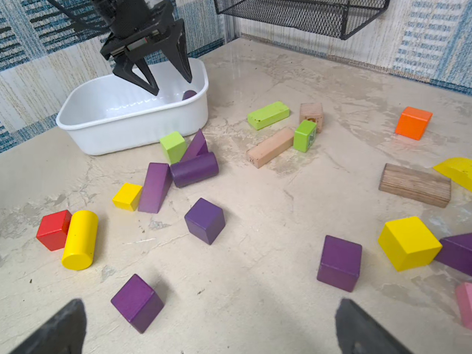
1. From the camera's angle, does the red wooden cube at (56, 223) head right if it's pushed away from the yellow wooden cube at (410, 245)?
no
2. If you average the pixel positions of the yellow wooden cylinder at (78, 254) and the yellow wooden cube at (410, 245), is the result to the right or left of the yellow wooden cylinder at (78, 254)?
right
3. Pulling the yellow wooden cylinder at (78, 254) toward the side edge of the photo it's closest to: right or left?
left
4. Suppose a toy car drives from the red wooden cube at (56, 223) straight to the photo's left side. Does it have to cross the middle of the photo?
no
